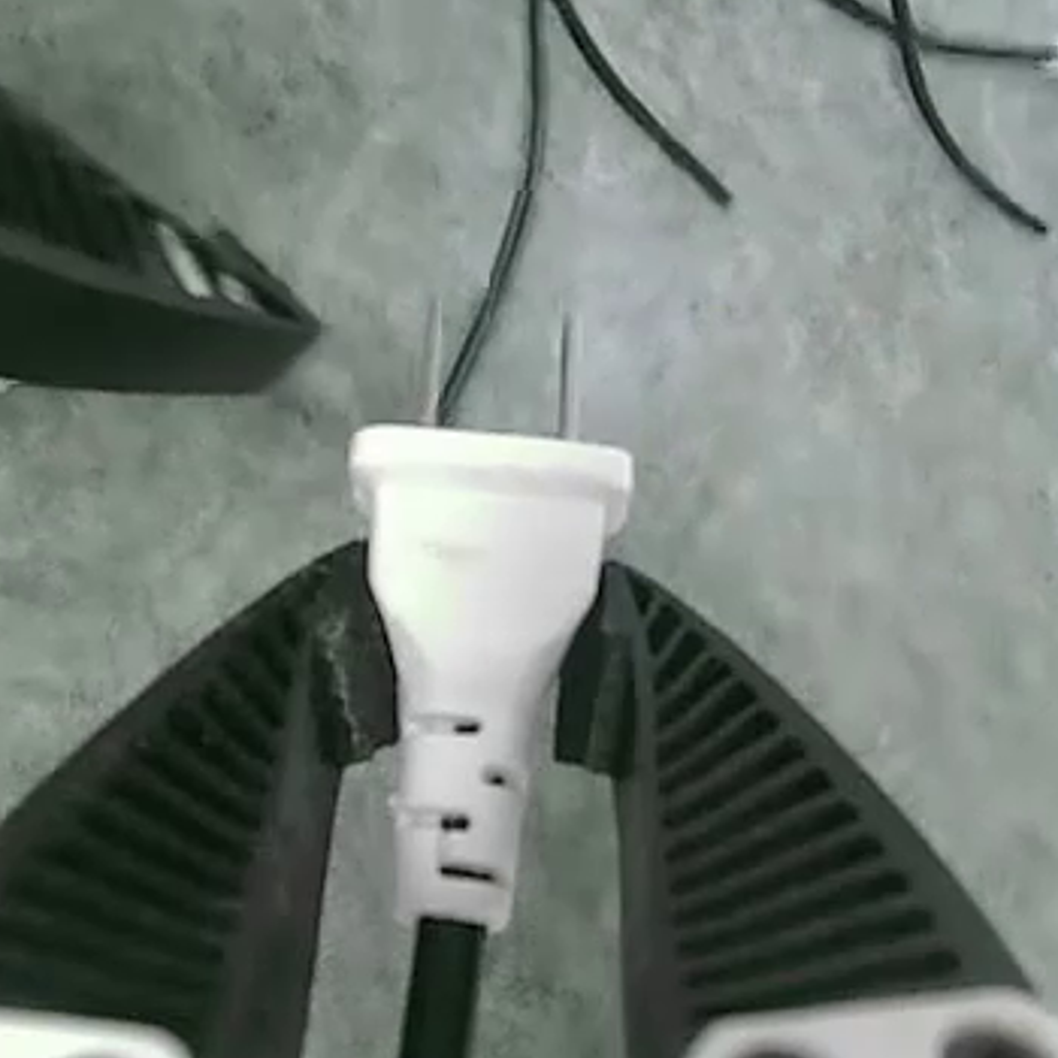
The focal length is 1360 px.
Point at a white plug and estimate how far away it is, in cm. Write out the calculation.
Position in the image: (482, 536)
Edges: (446, 919), (494, 434)
Span in the image = sqrt((494 - 446)^2 + (919 - 434)^2) = 487 px
True span: about 4.1 cm
Depth = focal length * true span / span in the image = 1360 * 4.1 / 487 = 11.4 cm
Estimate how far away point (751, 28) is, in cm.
31.8
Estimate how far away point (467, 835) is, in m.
0.116
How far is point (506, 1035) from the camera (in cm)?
27.0
